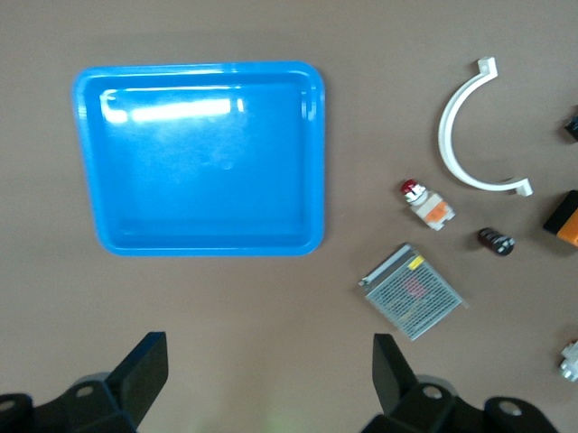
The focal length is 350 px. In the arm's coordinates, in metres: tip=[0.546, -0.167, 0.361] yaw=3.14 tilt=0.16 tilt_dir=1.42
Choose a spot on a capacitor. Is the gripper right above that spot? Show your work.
Capacitor: at (490, 238)
Going straight down, the gripper lands at: (290, 203)
Offset right in the picture ≈ 0.285 m
Offset up in the picture ≈ -0.051 m
Picture right, in the arm's axes = (cos(yaw), sin(yaw)) = (cos(3.14), sin(3.14)) = (-1.000, 0.002)
Picture up, in the arm's axes = (-sin(yaw), cos(yaw)) = (-0.002, -1.000)
Move = offset right × picture right + offset up × picture up = 0.285 × (-1.000, 0.002) + (-0.051) × (-0.002, -1.000) = (-0.285, 0.052) m
Goal = tip + move = (0.546, -0.167) + (-0.285, 0.052) = (0.261, -0.115) m
Distance to move = √((-0.285)² + 0.052²) = 0.290 m
Lined up (within 0.02 m)? 0.290 ≥ 0.02, so no
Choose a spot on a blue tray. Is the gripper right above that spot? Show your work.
Blue tray: at (203, 153)
Going straight down, the gripper lands at: (290, 203)
Offset right in the picture ≈ -0.122 m
Offset up in the picture ≈ 0.075 m
Picture right, in the arm's axes = (cos(yaw), sin(yaw)) = (cos(3.14), sin(3.14)) = (-1.000, 0.002)
Picture up, in the arm's axes = (-sin(yaw), cos(yaw)) = (-0.002, -1.000)
Move = offset right × picture right + offset up × picture up = -0.122 × (-1.000, 0.002) + 0.075 × (-0.002, -1.000) = (0.122, -0.075) m
Goal = tip + move = (0.546, -0.167) + (0.122, -0.075) = (0.668, -0.242) m
Distance to move = √(0.122² + (-0.075)²) = 0.143 m
Lined up (within 0.02 m)? 0.143 ≥ 0.02, so no
